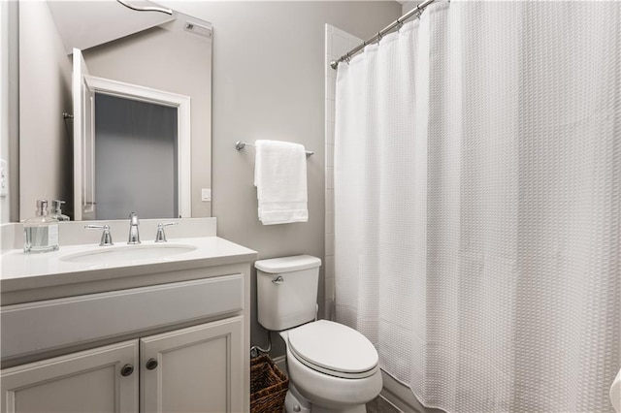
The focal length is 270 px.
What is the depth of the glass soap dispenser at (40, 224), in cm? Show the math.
Endpoints: (41, 200), (41, 252)
True size ≈ 17.7 cm
Size in pixels = 252 - 200 = 52 px
Distance from the camera = focal length × true size / size in pixels = 270 × 17.7 / 52 = 91.9 cm
